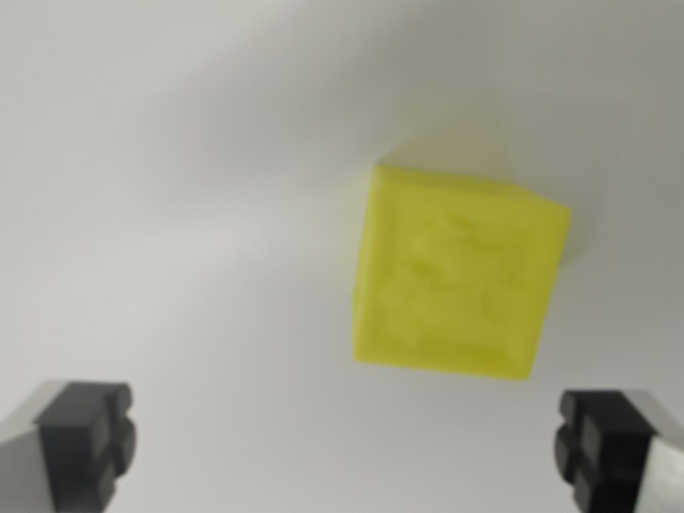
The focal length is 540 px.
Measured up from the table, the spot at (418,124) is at zero centimetres.
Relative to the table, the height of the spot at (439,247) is five centimetres.
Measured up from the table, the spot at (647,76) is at zero centimetres.
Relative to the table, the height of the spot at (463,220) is five centimetres.
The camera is twenty centimetres above the table.
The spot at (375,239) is five centimetres above the table.
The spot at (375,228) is five centimetres above the table.
